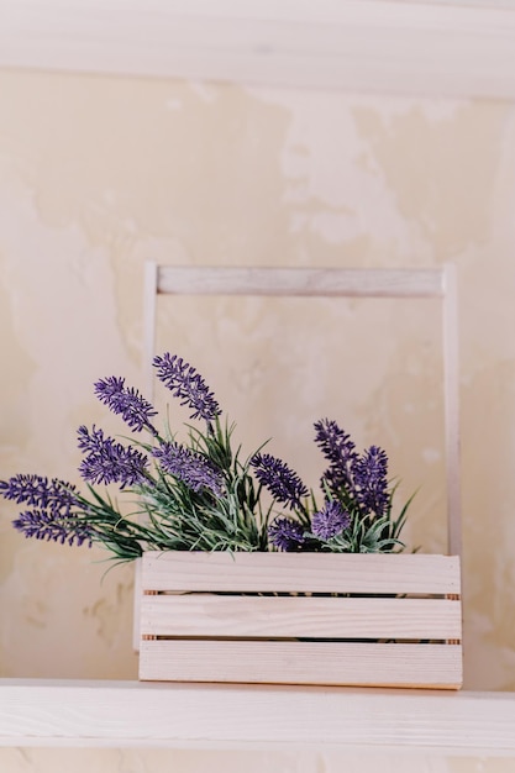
- How much jaw opening does the purple lavender flower at pixel (53, 526) require in mm?
- About 24 mm
- Tell me the distance from the viewpoint to the wooden slat at pixel (303, 663). [mm]
- About 1142 mm
- Which object is physically larger, the wooden slat at pixel (303, 663) or the purple lavender flower at pixel (53, 526)?
- The wooden slat
